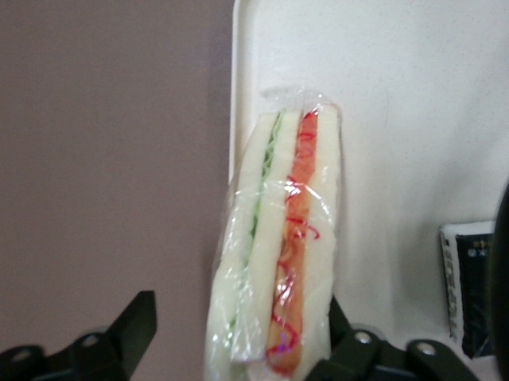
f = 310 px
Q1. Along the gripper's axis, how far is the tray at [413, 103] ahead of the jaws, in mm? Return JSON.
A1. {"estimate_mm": 35}

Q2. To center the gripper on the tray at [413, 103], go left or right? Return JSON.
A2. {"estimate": "right"}

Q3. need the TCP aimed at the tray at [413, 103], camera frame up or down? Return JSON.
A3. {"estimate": "up"}

